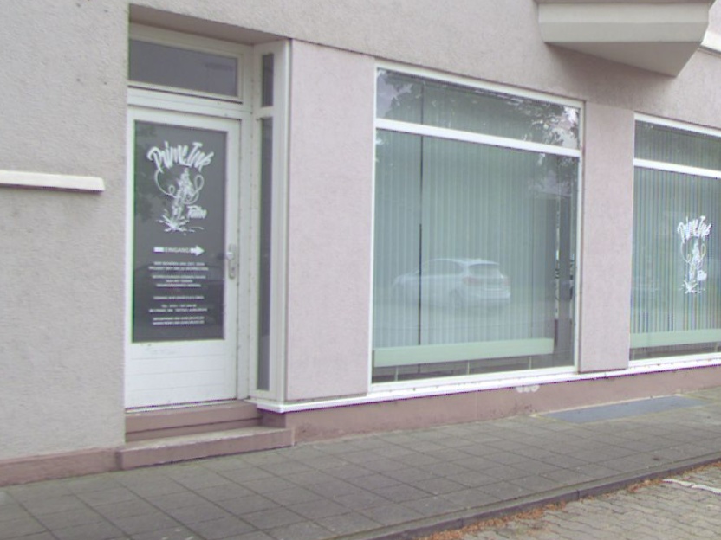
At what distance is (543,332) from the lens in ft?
28.2

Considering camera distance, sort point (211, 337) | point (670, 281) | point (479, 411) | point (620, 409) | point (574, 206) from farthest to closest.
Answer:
point (670, 281) > point (574, 206) > point (620, 409) > point (479, 411) > point (211, 337)

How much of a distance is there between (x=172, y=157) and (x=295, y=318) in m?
1.44

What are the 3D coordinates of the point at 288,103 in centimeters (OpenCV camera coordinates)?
(-53, -120, 655)

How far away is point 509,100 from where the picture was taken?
8323 millimetres

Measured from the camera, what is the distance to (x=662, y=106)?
9050mm

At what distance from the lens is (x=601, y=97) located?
8.47 m

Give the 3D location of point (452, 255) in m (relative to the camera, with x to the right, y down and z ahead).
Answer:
(0.86, -0.13, 7.92)

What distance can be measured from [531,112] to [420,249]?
192cm

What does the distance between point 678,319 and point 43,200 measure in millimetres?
7309

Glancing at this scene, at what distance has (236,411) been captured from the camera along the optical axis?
6.53 metres

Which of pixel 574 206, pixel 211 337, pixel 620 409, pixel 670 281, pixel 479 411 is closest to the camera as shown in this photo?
pixel 211 337

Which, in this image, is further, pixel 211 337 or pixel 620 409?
pixel 620 409

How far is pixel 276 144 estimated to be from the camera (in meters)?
6.54

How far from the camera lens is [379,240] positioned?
7.45 m

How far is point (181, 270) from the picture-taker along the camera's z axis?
651 centimetres

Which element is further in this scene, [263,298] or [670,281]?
[670,281]

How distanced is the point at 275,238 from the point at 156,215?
86cm

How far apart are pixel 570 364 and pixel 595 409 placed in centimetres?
48

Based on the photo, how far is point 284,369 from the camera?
6.54 metres

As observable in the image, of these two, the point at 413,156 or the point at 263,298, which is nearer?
the point at 263,298

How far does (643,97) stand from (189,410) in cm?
562

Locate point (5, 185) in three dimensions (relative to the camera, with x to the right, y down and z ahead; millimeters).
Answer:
(-2126, -489, 5445)
